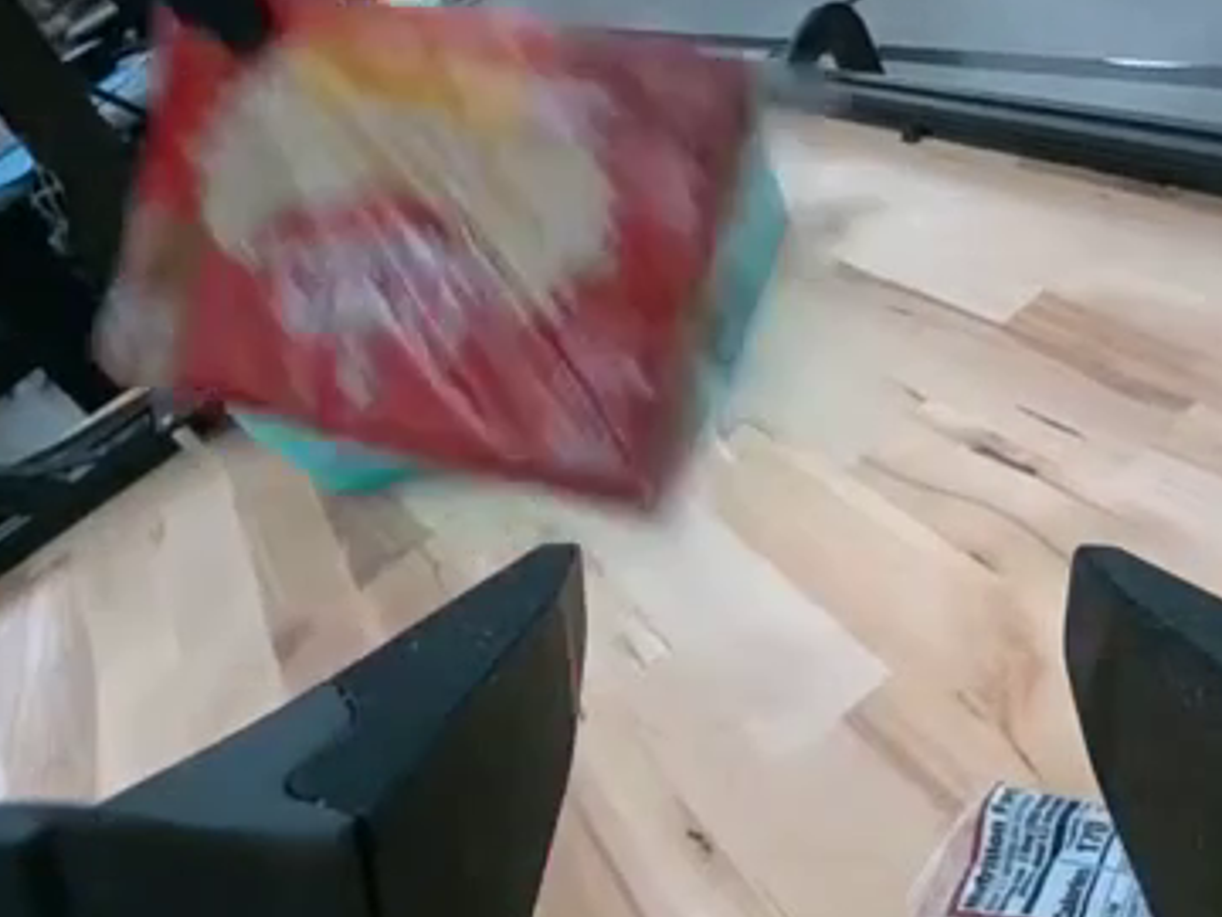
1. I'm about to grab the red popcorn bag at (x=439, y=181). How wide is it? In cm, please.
9.6 centimetres.
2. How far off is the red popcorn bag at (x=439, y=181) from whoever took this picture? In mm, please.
236 millimetres.
